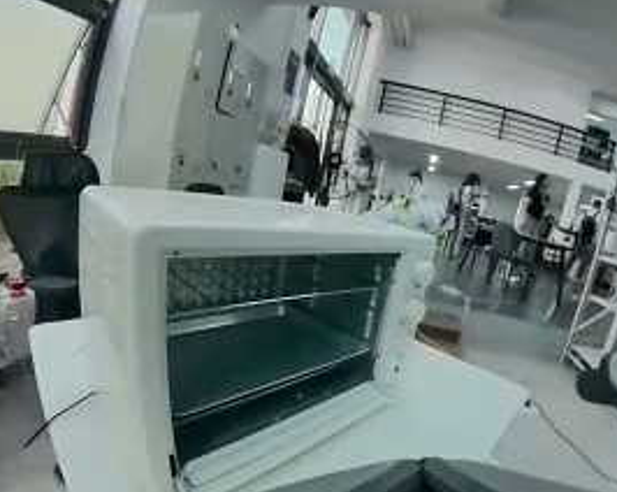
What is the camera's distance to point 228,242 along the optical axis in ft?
0.999

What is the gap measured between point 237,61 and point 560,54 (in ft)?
7.794

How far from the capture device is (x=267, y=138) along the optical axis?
369.8 centimetres

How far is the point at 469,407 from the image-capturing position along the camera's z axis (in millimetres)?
508

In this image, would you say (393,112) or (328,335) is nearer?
(328,335)

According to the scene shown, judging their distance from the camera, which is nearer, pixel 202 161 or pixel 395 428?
pixel 395 428

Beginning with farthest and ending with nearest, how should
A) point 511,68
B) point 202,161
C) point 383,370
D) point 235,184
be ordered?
point 511,68 → point 235,184 → point 202,161 → point 383,370

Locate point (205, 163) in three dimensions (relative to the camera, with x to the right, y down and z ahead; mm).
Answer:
(-615, -485, 2148)

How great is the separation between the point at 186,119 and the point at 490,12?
2.278 meters

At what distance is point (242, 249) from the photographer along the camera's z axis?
1.036ft

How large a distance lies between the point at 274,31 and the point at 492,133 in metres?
2.992

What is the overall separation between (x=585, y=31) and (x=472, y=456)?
3.205 meters

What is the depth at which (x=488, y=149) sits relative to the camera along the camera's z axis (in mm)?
4274

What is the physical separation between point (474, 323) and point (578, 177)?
2.812 meters

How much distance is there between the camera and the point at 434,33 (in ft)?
14.424

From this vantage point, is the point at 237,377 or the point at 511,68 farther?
the point at 511,68

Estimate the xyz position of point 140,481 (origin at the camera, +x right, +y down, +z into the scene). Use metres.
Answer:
(-0.193, 0.236, 0.326)

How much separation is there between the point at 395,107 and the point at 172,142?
3.651 m

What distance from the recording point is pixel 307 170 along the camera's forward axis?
13.303ft

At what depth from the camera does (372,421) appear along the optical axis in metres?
0.466

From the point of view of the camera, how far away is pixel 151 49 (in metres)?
1.889

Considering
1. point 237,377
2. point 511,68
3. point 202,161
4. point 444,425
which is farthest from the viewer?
point 511,68

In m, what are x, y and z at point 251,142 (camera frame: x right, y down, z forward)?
(-0.417, -0.733, 2.583)
